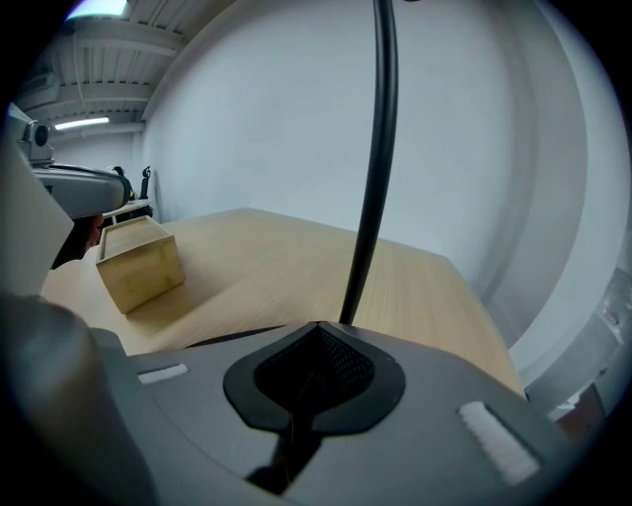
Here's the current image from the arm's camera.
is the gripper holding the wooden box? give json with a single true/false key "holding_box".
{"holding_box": false}
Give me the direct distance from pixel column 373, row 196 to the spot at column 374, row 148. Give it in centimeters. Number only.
2.6
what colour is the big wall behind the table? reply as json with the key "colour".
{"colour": "white"}
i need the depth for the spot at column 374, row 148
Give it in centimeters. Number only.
6.4
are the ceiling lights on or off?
switched on
